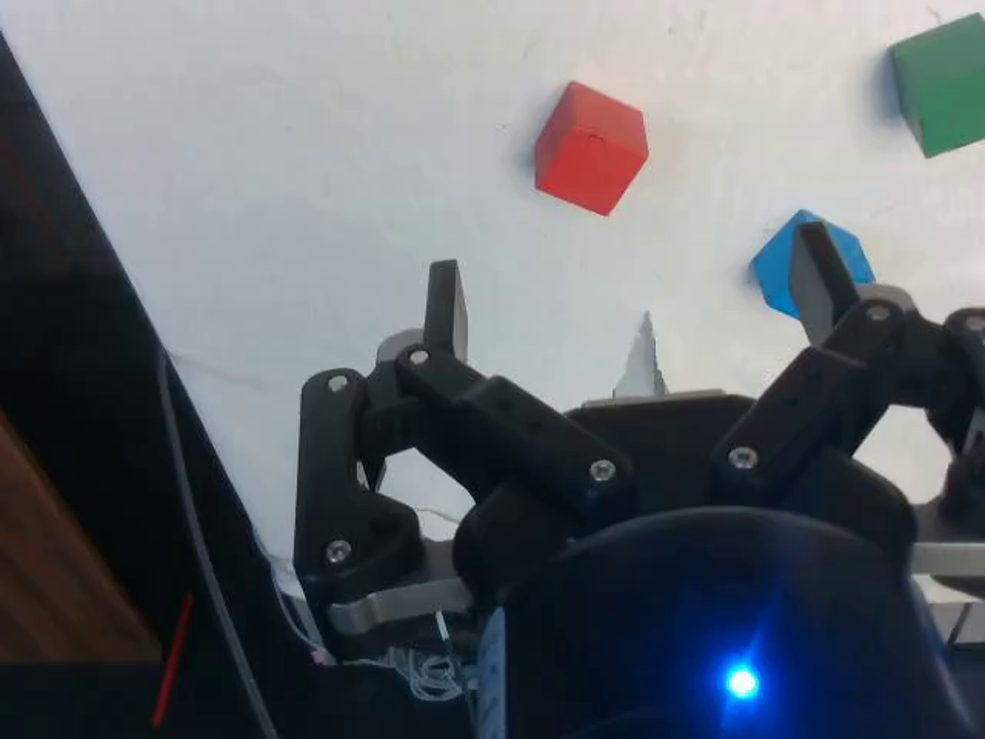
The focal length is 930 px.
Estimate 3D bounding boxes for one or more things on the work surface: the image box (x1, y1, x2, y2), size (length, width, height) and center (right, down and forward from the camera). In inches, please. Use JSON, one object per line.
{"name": "red cube", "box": [536, 82, 648, 216], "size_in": [2.0, 1.9, 2.1], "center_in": [2.2, -5.3, 22.2]}

